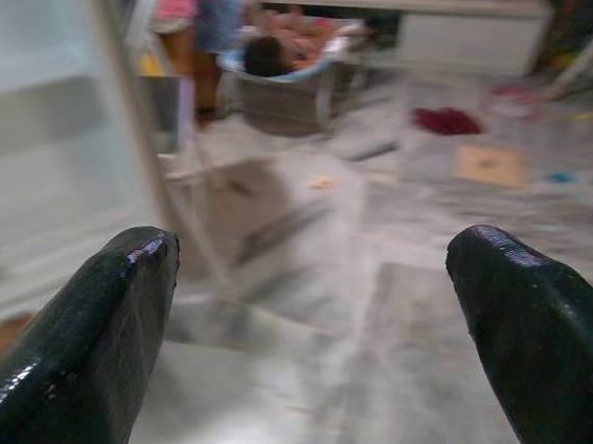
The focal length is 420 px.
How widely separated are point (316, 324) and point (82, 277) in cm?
94.0

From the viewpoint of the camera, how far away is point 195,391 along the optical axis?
869 millimetres

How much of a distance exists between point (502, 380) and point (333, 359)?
0.88 m

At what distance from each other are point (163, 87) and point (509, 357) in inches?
41.51

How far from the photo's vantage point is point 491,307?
0.282ft

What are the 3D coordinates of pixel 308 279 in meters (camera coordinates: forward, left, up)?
(1.074, -0.028, -0.146)

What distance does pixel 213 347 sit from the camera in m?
0.93

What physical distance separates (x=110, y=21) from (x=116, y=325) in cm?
56.8

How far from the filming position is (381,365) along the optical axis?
91.3cm

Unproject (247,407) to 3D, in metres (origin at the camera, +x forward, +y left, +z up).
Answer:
(0.850, 0.099, -0.374)

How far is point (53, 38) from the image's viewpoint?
525 mm

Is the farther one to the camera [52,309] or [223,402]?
[223,402]

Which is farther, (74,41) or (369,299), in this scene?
(369,299)

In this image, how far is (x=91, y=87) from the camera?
56.3 centimetres

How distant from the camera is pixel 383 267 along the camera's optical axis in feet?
3.61

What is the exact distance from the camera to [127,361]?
0.07 metres

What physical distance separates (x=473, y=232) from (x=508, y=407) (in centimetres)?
3.6

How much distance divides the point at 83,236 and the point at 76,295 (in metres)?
0.71

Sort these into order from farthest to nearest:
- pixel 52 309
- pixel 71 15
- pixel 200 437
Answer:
1. pixel 200 437
2. pixel 71 15
3. pixel 52 309

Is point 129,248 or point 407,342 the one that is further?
point 407,342

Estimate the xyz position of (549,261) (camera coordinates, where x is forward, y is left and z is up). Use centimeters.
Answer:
(7.8, -4.5, -0.7)

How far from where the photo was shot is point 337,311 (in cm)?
100.4

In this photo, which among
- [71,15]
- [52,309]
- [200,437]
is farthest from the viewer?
[200,437]
